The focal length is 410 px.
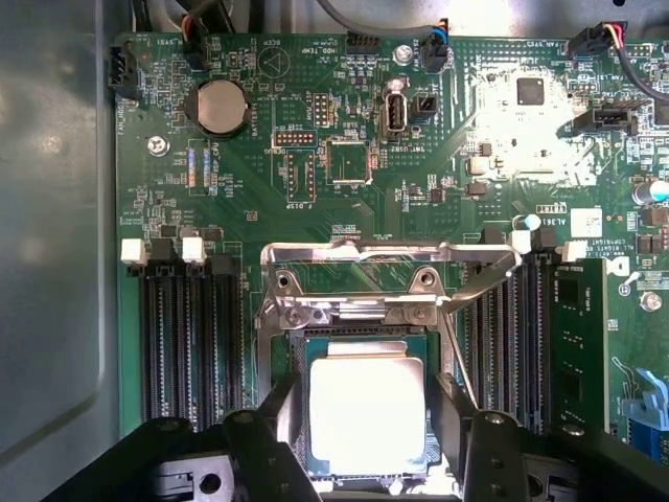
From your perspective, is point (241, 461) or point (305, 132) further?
point (305, 132)

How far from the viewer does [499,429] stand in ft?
0.305

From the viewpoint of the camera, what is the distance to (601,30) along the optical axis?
15.0cm

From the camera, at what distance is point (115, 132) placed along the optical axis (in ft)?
0.515

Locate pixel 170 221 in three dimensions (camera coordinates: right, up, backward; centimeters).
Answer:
(-6.3, 1.3, -15.8)

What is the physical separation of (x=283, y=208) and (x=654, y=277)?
0.155 meters

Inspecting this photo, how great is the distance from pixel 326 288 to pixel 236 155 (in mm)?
62

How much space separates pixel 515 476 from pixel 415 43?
152 millimetres

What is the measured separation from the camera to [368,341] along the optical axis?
0.501 ft

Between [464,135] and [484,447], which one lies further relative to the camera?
[464,135]

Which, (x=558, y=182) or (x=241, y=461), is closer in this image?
(x=241, y=461)

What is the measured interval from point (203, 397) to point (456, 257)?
0.111m

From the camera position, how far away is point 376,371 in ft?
0.453

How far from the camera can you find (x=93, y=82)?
147 millimetres

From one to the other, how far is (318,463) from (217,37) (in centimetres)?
16.3

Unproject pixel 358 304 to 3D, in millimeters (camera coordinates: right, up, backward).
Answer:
(9, -18, -155)

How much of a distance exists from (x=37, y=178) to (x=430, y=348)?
0.141 metres

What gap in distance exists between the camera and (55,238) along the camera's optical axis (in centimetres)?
12.4

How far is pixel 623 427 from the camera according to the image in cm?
16.7

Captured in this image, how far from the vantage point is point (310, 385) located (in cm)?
14.0

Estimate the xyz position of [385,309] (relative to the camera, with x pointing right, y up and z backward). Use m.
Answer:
(0.019, -0.020, -0.156)
